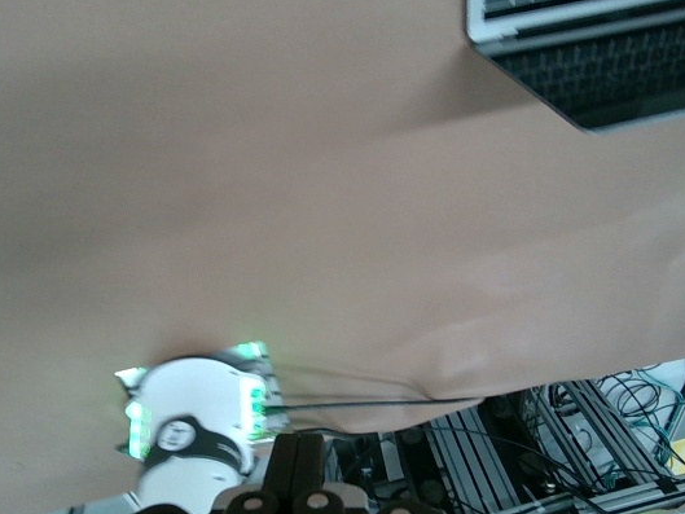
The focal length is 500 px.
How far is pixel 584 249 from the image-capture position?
680 millimetres

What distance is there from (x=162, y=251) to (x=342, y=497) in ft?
1.54

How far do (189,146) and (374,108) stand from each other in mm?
187

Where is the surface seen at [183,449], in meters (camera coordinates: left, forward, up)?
(0.180, 0.555, -0.218)

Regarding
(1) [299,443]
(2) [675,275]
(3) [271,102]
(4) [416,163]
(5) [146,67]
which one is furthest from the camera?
(2) [675,275]

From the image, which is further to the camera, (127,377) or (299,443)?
(127,377)

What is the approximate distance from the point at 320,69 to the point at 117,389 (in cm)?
49.0

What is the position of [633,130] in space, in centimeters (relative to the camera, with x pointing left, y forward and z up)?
(-33.4, 58.3, 14.5)

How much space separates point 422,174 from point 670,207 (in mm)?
359

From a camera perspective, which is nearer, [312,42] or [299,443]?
[299,443]

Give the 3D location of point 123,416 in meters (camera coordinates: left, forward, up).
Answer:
(0.312, 0.698, -0.227)

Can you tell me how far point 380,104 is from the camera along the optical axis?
50.5 cm

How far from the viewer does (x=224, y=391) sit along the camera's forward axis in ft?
2.10

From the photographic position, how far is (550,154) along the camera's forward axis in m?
0.58

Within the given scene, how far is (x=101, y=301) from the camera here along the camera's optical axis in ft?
1.89

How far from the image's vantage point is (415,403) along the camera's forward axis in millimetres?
810

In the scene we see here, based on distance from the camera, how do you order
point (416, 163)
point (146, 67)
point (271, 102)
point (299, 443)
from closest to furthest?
point (299, 443), point (146, 67), point (271, 102), point (416, 163)

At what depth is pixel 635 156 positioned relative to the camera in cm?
60.6

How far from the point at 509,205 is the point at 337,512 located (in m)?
0.55

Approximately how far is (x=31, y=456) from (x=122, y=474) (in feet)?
0.45

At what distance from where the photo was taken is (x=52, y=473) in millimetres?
741

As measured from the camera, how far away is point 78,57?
1.400ft

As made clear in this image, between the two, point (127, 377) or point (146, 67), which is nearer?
point (146, 67)
